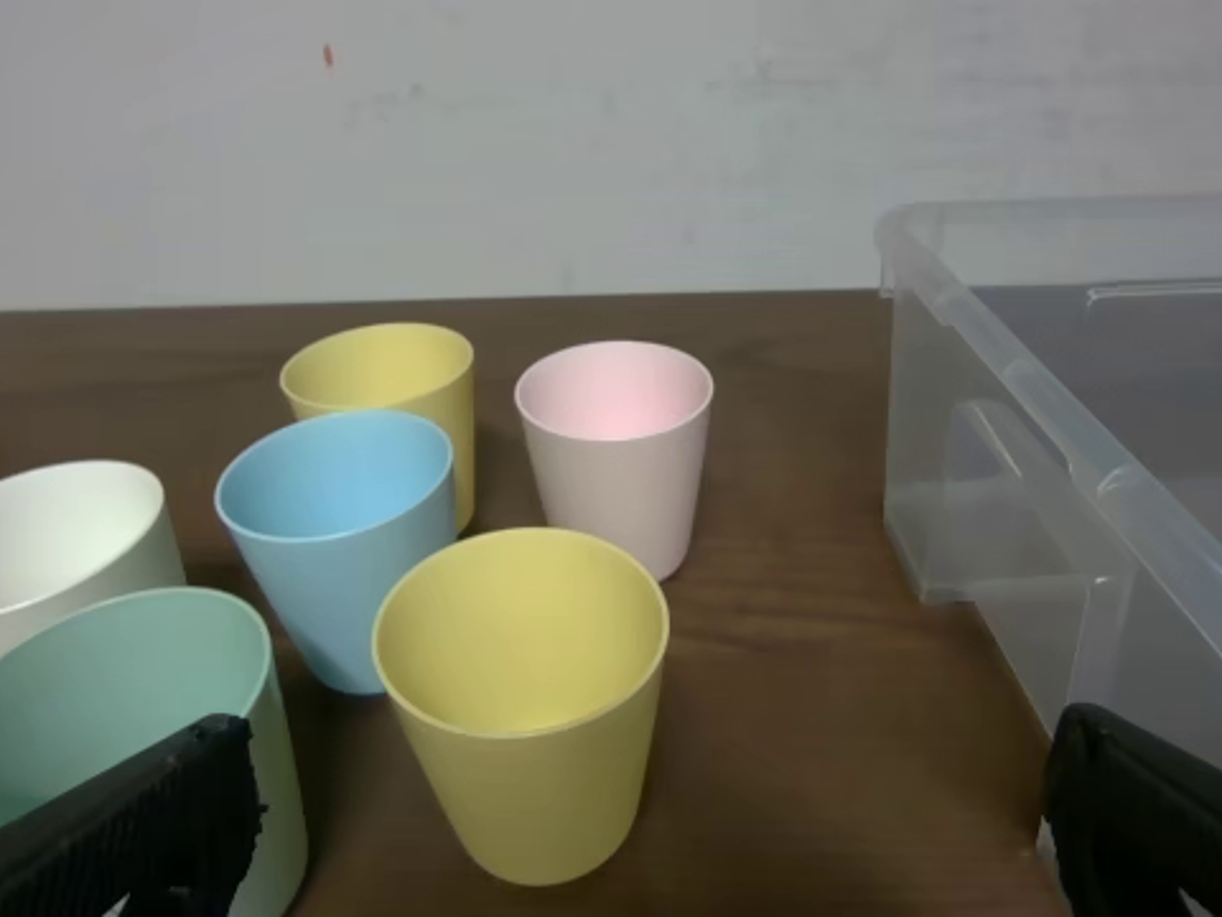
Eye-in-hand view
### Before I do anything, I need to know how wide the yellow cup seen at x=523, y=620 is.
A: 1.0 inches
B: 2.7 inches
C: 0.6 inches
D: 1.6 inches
B

